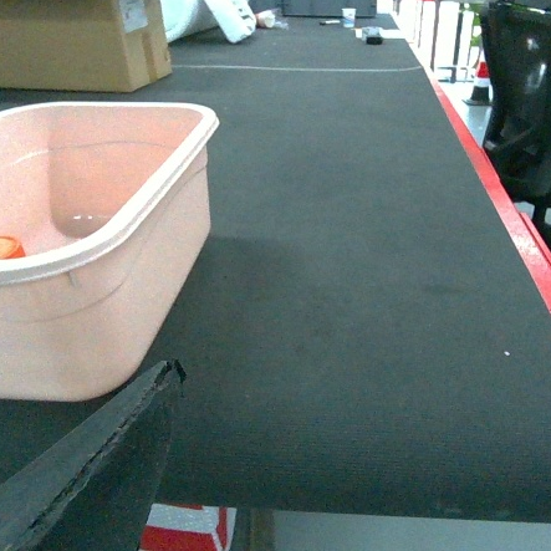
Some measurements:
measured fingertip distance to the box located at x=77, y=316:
27.4 cm
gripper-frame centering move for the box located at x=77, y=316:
left: 17.3 cm / down: 11.6 cm
